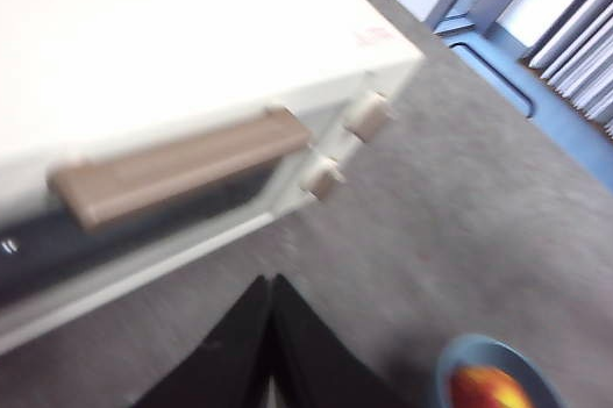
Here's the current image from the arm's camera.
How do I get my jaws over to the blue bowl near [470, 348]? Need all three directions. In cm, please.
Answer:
right by 16.1 / down by 22.4 / forward by 24.9
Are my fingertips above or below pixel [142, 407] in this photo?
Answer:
above
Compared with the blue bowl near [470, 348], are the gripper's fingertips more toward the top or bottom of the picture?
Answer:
top
